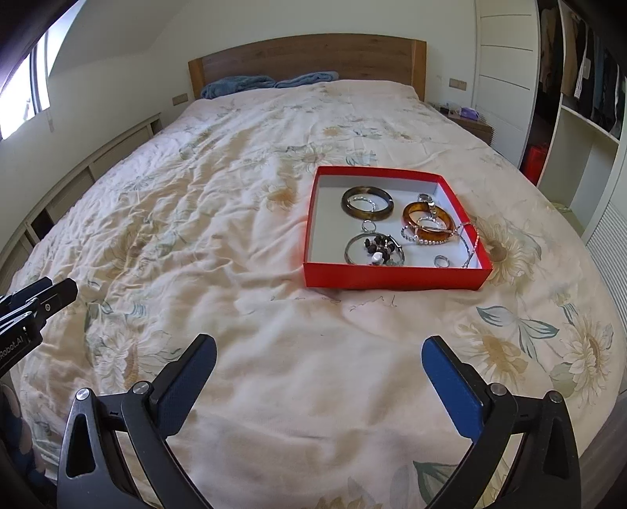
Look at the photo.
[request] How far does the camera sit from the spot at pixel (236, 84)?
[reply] 1149 millimetres or so.
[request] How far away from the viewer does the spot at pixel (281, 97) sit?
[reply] Somewhere near 1047 millimetres.
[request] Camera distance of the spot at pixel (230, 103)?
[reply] It's roughly 1159 millimetres from the lens.
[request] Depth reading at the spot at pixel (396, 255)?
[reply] Looks like 275 millimetres.
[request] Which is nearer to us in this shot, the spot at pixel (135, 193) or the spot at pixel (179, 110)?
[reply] That would be the spot at pixel (135, 193).
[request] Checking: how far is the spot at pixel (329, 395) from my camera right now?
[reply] It's about 160 millimetres away.
